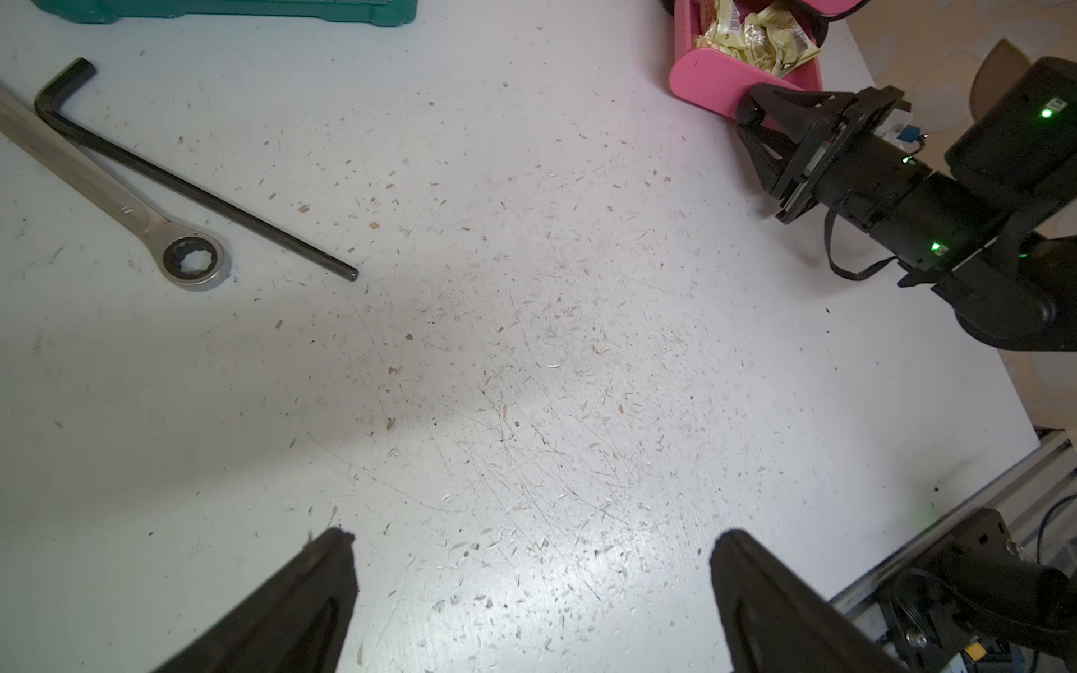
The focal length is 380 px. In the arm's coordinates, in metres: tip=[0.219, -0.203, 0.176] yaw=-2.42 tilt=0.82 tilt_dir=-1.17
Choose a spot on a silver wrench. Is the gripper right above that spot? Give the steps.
Silver wrench: pixel (192, 260)
Going straight down, the gripper lands at: (455, 492)
Error right in the image ≈ -0.168 m
Error up in the image ≈ 0.129 m
Image right, in the arm's axes = (cos(yaw), sin(yaw)) = (cos(-2.42), sin(-2.42)) = (-0.751, -0.661)
Image up, in the arm's axes = (-sin(yaw), cos(yaw)) = (0.661, -0.751)
Move = error right × image right + error up × image up = -0.168 × (-0.751, -0.661) + 0.129 × (0.661, -0.751) = (0.211, 0.014) m
Target = tip + move = (0.219, -0.203) + (0.211, 0.014) = (0.430, -0.189) m
Length of the move = √(0.211² + 0.014²) = 0.211 m
Lined up (within 0.02 m)? 0.211 ≥ 0.02, so no
